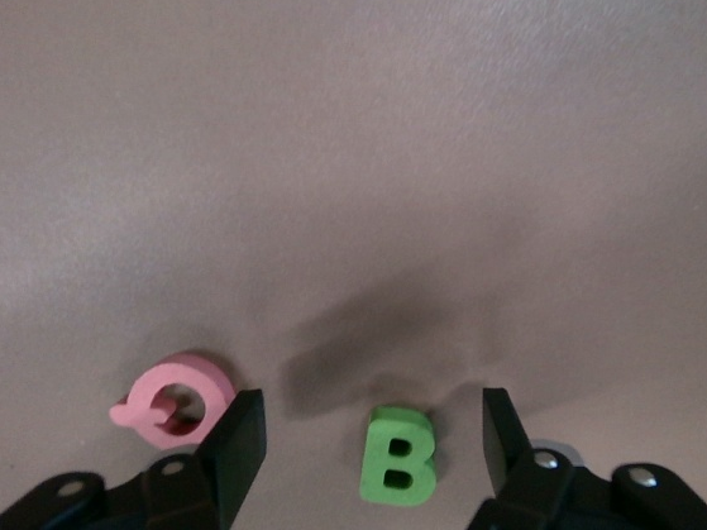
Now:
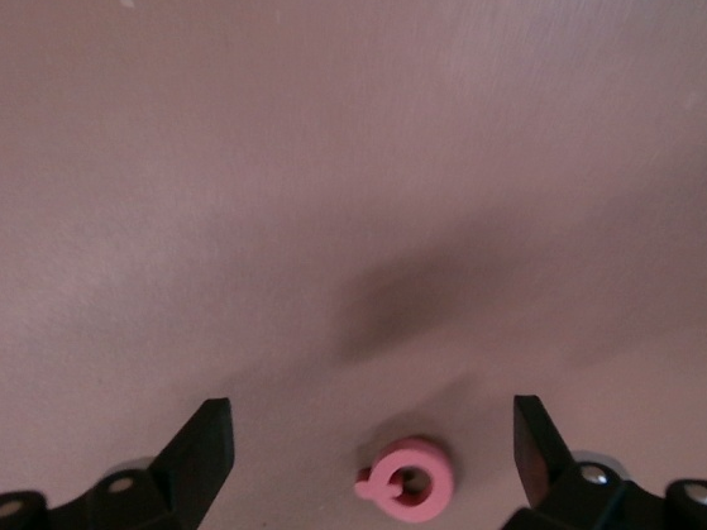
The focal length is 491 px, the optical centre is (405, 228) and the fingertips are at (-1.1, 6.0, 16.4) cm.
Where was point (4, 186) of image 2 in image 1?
out of view
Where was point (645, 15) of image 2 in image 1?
out of view
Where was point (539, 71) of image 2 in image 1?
out of view
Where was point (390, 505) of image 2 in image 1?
[153, 433]
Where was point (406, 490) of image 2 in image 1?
[175, 416]
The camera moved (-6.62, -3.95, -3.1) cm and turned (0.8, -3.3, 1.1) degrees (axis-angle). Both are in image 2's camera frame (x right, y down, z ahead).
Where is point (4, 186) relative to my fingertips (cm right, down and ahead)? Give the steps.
Match in image 1: out of view, so can't triangulate
Estimated depth: about 19.3 cm
Right of the camera: about -16.0 cm
Down from the camera: about -1.7 cm
From the fingertips = (right, down, depth) - fingertips = (-16.0, -1.7, 19.3) - (-1.1, 6.0, 16.4) = (-14.9, -7.7, 2.9) cm
Between the fingers? no
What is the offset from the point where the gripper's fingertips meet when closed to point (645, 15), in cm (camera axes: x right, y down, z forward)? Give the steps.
Match in image 1: out of view, so can't triangulate
Estimated depth: about 16.6 cm
Right of the camera = (x - centre x) * depth / focal length = (645 - 405) * 16.6 / 491 = 8.1 cm
Down from the camera = (y - centre y) * depth / focal length = (15 - 228) * 16.6 / 491 = -7.2 cm
From the fingertips = (right, down, depth) - fingertips = (8.1, -7.2, 16.6) - (-1.1, 6.0, 16.4) = (9.2, -13.2, 0.2) cm
Between the fingers? no
